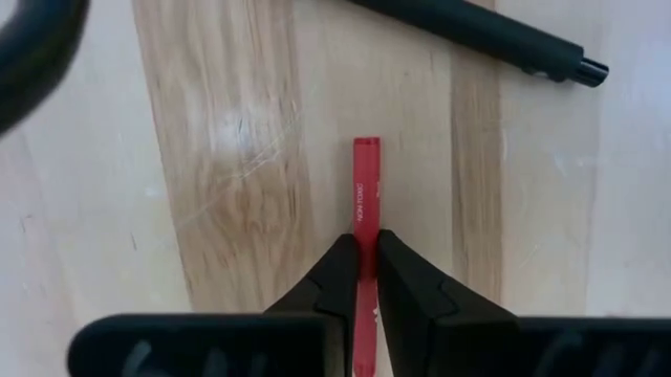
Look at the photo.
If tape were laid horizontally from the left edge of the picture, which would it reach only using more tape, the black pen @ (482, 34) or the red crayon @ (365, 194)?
the black pen
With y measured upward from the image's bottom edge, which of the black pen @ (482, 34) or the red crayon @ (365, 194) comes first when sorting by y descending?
the black pen
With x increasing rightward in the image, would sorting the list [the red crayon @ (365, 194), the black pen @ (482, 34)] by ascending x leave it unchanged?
yes
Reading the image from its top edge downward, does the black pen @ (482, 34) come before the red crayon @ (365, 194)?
yes
